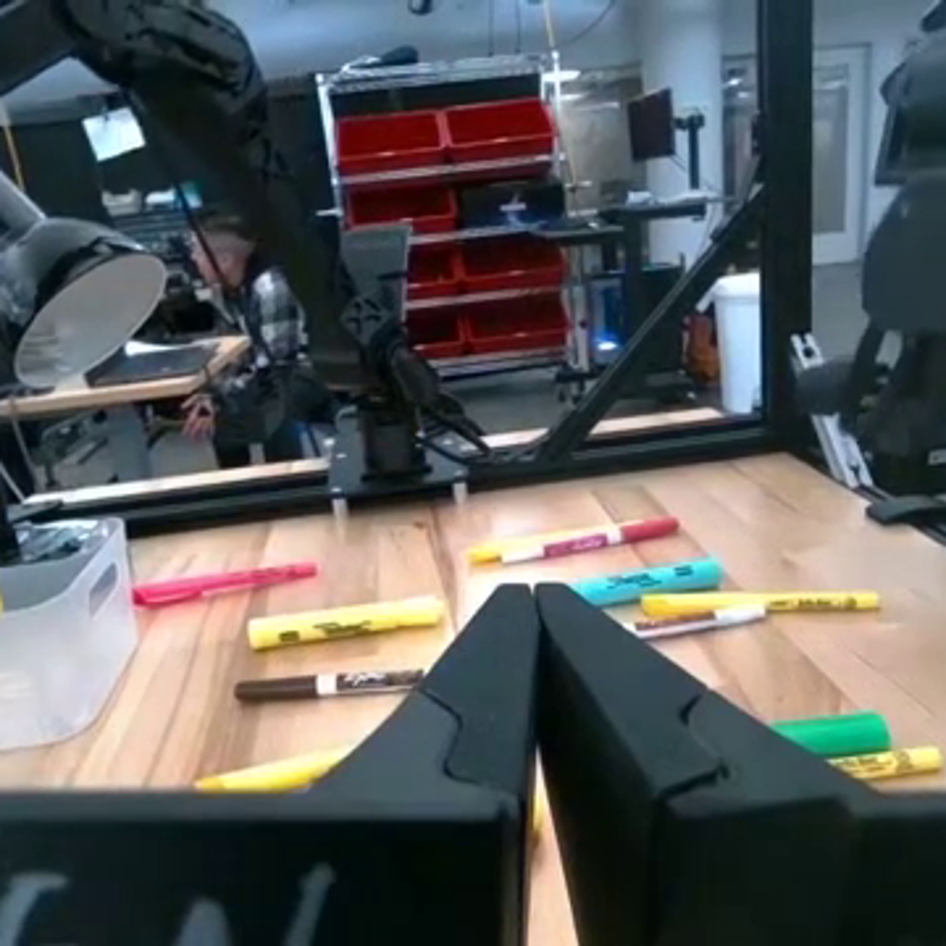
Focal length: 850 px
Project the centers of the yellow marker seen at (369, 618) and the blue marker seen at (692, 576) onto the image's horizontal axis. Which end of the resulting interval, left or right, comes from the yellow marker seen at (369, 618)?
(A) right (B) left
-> B
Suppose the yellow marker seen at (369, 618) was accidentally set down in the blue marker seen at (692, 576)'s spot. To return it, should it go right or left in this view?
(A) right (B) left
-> B
